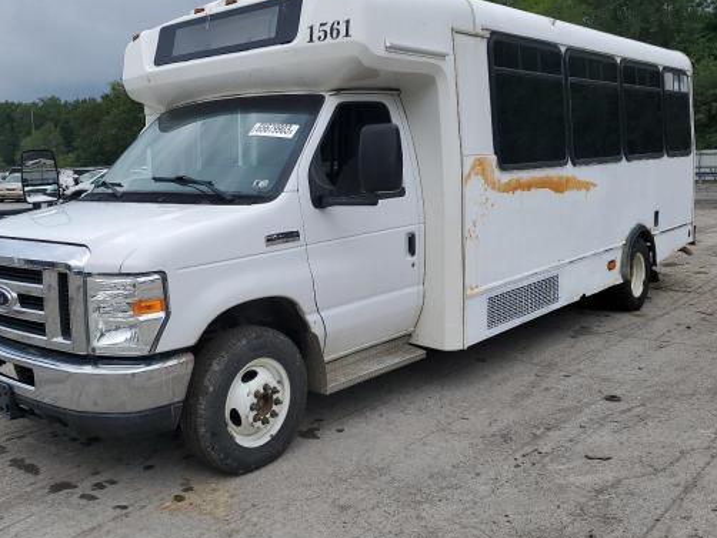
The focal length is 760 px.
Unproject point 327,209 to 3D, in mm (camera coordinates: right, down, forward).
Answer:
(-191, -372, 4675)

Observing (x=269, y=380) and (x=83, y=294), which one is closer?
(x=83, y=294)

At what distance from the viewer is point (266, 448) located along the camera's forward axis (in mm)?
4458

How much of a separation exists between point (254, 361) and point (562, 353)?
11.6 ft

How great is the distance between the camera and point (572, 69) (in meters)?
6.91

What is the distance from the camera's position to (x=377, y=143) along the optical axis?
444 centimetres

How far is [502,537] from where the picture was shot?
12.1ft

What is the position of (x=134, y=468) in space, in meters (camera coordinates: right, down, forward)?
(-1.35, 1.20, 4.52)

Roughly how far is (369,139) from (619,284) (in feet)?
15.1

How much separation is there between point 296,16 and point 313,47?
0.30 m

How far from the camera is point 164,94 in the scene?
5723 mm

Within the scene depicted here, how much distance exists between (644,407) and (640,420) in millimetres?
273

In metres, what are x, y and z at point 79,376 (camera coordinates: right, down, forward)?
(-1.40, 0.54, 3.76)

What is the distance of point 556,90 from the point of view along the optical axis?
6661 mm

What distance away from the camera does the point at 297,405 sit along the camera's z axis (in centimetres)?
462

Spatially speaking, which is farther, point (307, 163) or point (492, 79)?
point (492, 79)

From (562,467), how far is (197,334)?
2232 millimetres

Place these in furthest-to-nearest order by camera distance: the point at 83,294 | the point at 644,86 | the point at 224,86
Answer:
the point at 644,86 > the point at 224,86 > the point at 83,294

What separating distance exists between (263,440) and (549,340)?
3.75m

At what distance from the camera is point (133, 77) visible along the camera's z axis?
588cm

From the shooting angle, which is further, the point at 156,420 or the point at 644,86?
the point at 644,86

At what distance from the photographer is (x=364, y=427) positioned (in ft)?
16.8

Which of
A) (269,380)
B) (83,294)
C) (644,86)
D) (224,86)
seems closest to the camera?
(83,294)
